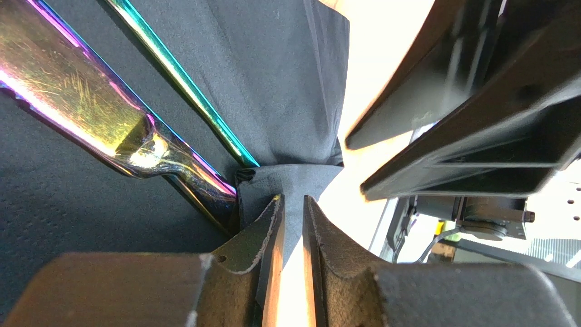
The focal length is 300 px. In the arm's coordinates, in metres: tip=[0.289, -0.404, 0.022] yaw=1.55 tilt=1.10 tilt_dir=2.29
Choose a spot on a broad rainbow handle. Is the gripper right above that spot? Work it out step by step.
Broad rainbow handle: pixel (57, 75)
Where the gripper would land: (275, 199)
Offset right in the image ~ -0.088 m
Offset up in the image ~ 0.056 m
Image right, in the arm's axes = (cos(yaw), sin(yaw)) = (cos(1.55), sin(1.55)) = (0.021, 1.000)
Image up, in the arm's axes = (-sin(yaw), cos(yaw)) = (-1.000, 0.021)
Move = offset right * image right + offset up * image up = -0.088 * (0.021, 1.000) + 0.056 * (-1.000, 0.021) = (-0.058, -0.087) m
Goal = tip + move = (0.289, -0.404) + (-0.058, -0.087) = (0.231, -0.491) m
Length of the move = sqrt((-0.058)**2 + (-0.087)**2) = 0.105 m
Lined up (within 0.02 m)? 0.105 >= 0.02, so no
